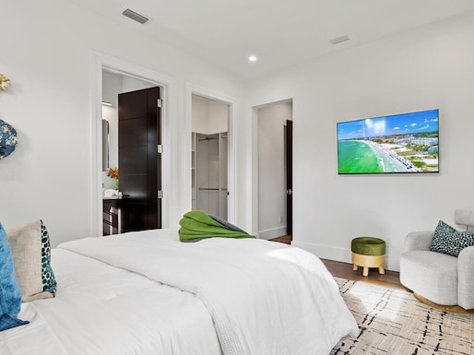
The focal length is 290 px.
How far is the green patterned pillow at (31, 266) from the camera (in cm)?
121.8
